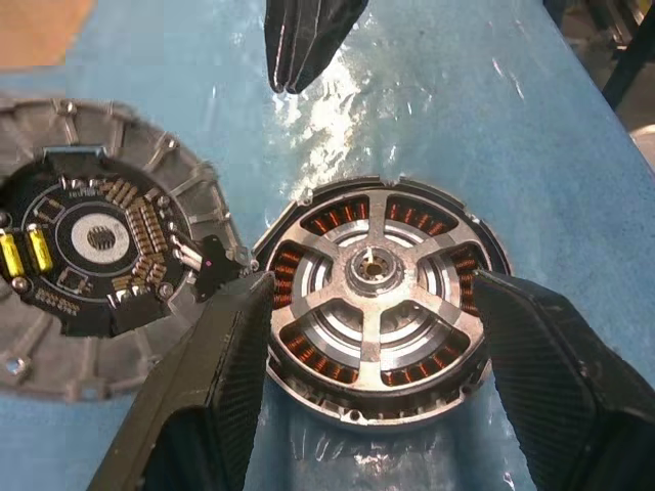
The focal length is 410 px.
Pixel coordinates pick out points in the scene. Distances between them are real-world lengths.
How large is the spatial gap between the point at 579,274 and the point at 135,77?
28.8 cm

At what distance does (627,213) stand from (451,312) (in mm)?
117

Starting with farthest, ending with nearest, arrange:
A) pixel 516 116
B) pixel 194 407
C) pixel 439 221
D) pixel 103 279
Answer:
pixel 516 116 → pixel 439 221 → pixel 103 279 → pixel 194 407

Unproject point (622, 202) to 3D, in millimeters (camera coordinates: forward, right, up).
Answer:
(188, 140, 22)

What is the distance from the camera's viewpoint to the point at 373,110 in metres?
0.235

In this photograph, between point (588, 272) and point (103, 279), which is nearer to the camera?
point (103, 279)

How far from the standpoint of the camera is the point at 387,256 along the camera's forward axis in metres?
0.146

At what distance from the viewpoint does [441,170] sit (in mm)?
207

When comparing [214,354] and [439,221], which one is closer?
[214,354]

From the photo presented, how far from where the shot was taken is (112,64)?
280 mm

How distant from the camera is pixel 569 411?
64mm

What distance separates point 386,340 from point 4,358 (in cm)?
10.0

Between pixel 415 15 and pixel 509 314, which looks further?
pixel 415 15

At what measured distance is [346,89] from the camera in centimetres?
24.6

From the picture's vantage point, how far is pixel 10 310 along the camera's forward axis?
0.092m

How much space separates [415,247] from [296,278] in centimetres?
4.5

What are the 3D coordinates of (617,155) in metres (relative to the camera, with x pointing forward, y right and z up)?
(0.205, 0.149, 0.048)

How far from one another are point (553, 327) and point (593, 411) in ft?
0.051

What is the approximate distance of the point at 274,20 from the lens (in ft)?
0.403

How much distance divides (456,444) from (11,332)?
13.6 cm

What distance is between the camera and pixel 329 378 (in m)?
0.123

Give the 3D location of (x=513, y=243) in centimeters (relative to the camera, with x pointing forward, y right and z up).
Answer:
(18.0, 8.3, 0.2)

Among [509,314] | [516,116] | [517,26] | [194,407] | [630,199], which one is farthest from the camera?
[517,26]
